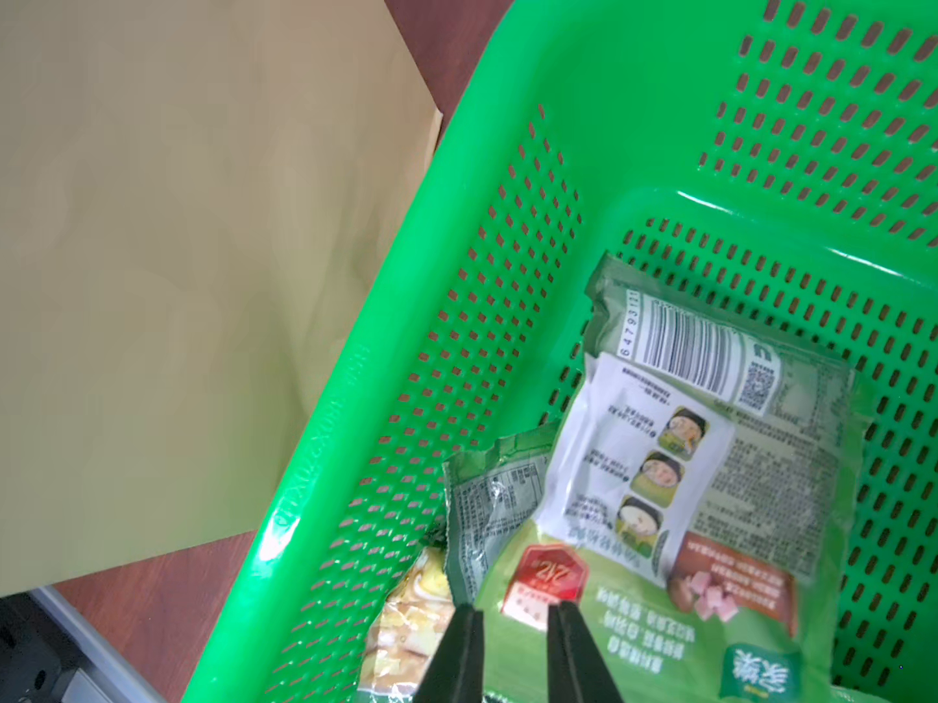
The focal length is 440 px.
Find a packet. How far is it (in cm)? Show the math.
Location: (689, 525)
Edges: (546, 479), (839, 583)
Span in the image = √((839 − 546)² + (583 − 479)²) = 311 px
Real span ≈ 10.6 cm
Depth = focal length × real span / span in the image = 440 × 10.6 / 311 = 15.0 cm
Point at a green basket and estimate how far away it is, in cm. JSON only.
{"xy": [883, 174], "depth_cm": 15.6}
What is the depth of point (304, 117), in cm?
15.4
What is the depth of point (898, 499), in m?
0.179
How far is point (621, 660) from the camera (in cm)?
7.8
